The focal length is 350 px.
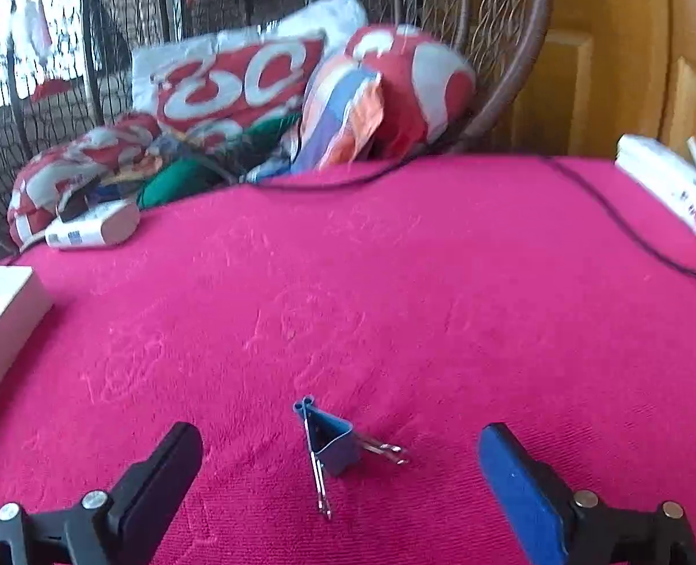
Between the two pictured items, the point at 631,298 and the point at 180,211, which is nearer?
the point at 631,298

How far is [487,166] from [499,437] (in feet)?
0.893

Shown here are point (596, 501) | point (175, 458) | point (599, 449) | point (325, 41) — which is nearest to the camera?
point (596, 501)

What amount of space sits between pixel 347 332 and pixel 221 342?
0.068 m

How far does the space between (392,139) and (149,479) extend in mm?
310

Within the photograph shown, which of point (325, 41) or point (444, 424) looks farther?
point (325, 41)

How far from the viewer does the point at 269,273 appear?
218 millimetres

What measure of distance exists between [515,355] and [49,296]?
13.91 inches

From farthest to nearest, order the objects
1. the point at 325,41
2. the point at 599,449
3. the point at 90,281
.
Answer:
the point at 325,41, the point at 90,281, the point at 599,449

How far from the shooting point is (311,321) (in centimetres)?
18.3

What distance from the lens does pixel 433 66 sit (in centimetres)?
29.0

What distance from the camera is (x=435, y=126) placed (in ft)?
1.011

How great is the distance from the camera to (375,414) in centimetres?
13.8

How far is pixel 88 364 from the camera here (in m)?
0.178

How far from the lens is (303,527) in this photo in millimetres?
104

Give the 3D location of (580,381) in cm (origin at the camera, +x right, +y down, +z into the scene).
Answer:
(10.7, 4.2, 13.2)

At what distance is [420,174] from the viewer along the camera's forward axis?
11.75 inches

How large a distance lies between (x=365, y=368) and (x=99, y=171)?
53.0cm

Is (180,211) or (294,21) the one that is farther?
(294,21)

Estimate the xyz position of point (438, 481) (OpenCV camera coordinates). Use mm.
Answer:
(34, 72, 112)

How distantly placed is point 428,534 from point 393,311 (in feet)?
0.360

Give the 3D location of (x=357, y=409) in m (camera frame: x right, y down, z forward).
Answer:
(0.004, 0.053, 0.141)

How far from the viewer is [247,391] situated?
0.504 ft
